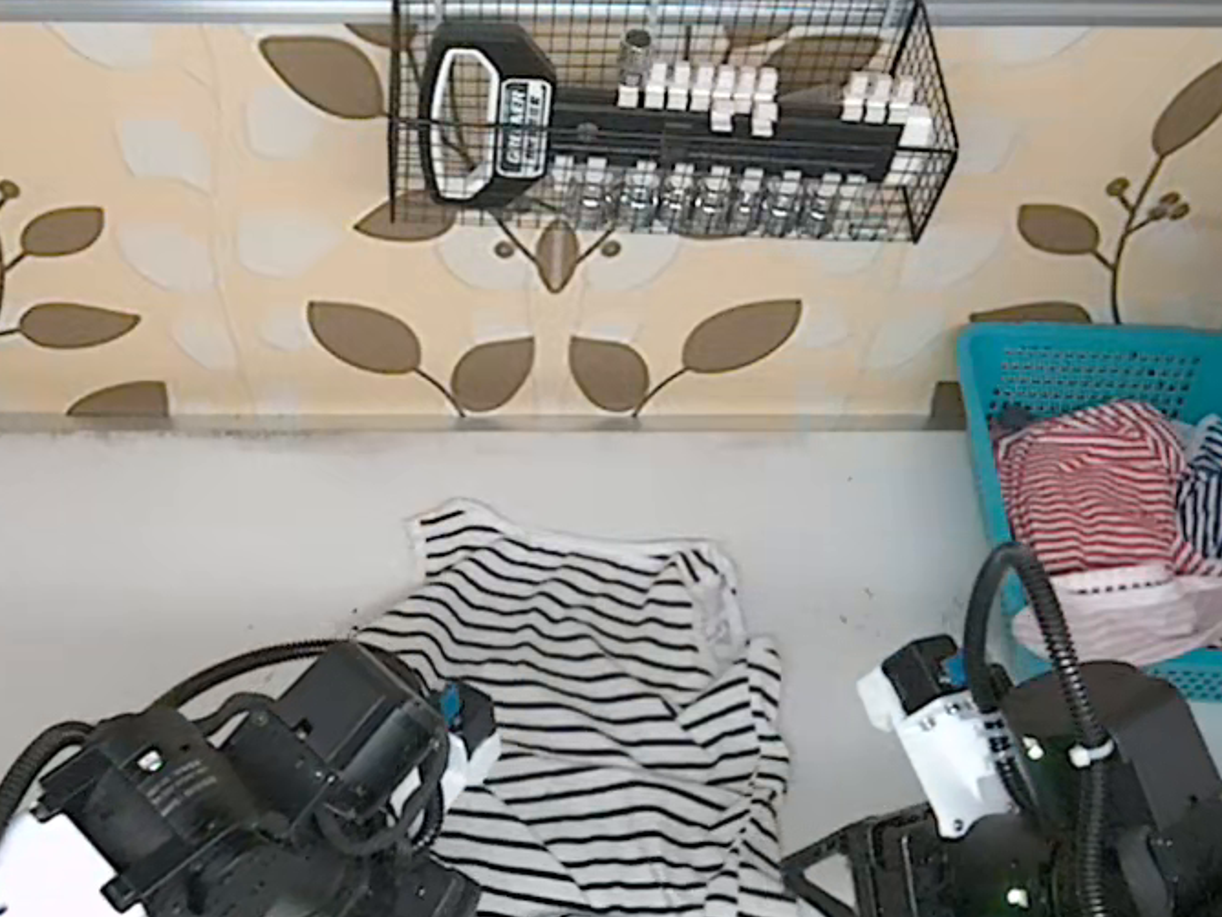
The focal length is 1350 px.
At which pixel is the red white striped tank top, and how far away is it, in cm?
(1093, 493), 107.3 cm
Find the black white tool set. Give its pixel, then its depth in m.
(668, 147), 0.849 m
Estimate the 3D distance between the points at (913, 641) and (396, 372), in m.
0.664
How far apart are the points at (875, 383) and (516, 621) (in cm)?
41.8
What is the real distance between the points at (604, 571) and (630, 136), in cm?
39.4
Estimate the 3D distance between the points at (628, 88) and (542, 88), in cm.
5.3
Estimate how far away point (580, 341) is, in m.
1.201
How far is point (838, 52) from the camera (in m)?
0.956
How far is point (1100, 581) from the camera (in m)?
0.957
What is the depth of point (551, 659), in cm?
106.0
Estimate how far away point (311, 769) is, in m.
0.547
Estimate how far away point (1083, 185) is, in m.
1.073
